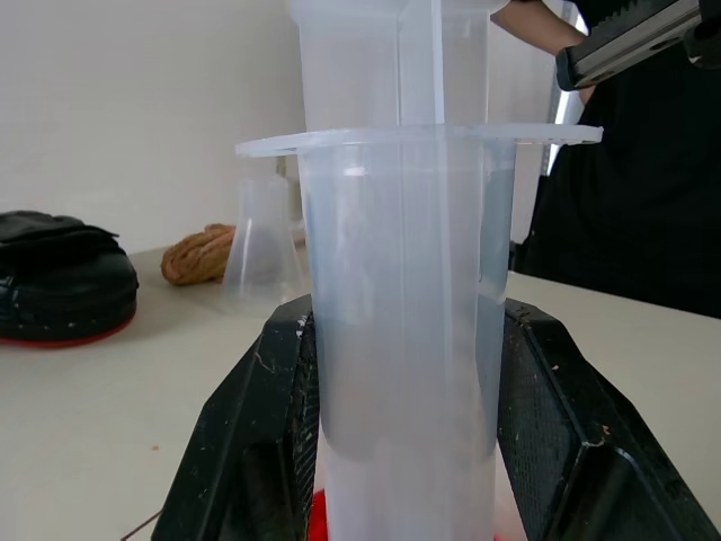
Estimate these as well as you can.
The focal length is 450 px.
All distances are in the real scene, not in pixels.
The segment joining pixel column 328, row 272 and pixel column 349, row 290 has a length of 5 mm.
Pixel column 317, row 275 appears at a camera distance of 82 mm.
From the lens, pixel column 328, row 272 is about 79 mm away.
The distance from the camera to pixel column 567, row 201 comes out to 739 mm.
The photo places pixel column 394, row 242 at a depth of 72 mm.
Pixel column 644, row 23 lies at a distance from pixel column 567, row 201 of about 703 mm.
